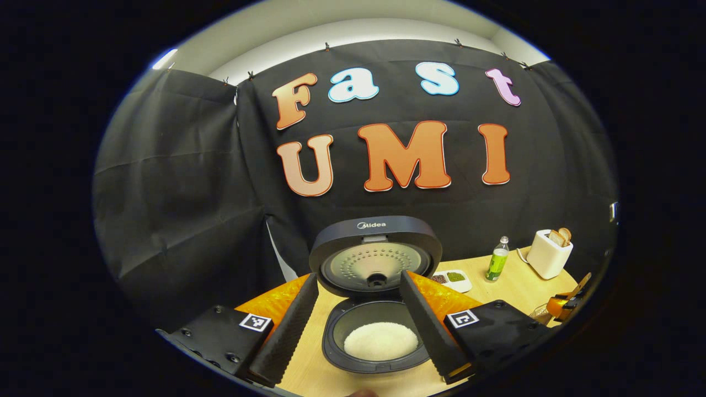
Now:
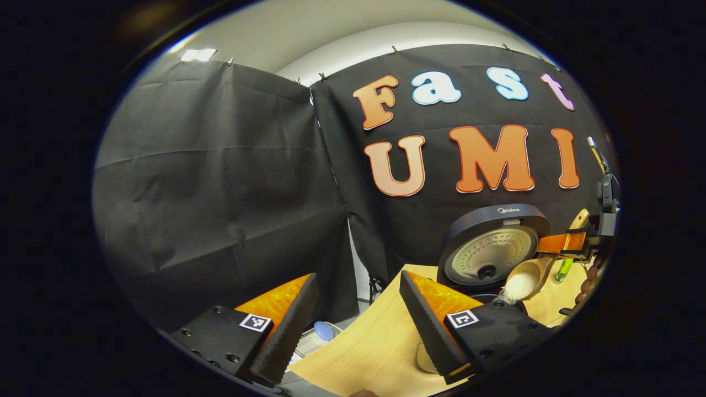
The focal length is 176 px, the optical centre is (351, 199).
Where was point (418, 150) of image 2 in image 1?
[326, 149]
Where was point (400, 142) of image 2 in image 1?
[309, 142]
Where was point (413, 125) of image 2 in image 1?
[324, 124]
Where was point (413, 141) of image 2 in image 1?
[321, 140]
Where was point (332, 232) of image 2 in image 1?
[251, 234]
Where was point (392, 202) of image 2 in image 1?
[305, 202]
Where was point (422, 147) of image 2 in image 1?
[330, 146]
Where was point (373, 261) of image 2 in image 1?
[297, 261]
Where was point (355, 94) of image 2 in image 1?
[274, 92]
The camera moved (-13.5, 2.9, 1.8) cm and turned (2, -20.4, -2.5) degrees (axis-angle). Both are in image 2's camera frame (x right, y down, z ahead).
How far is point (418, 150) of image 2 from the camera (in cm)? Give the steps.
Same point in image 1: (326, 149)
Lens distortion: too large to triangulate
Estimated depth ≈ 74.6 cm
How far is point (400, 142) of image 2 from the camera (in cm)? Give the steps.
Same point in image 1: (309, 142)
Lens distortion: too large to triangulate
Estimated depth ≈ 79.3 cm
